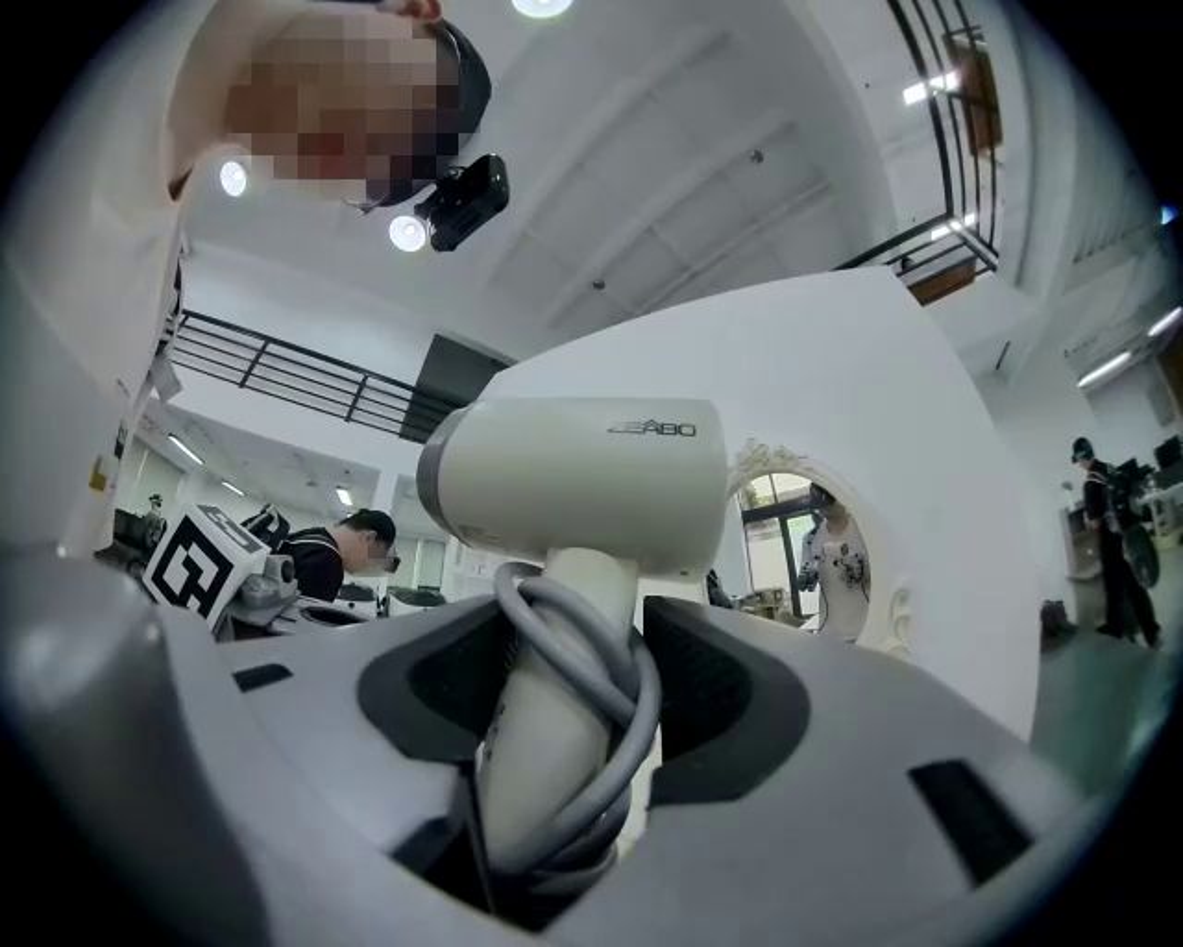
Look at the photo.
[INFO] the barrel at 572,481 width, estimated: 0.05 m.
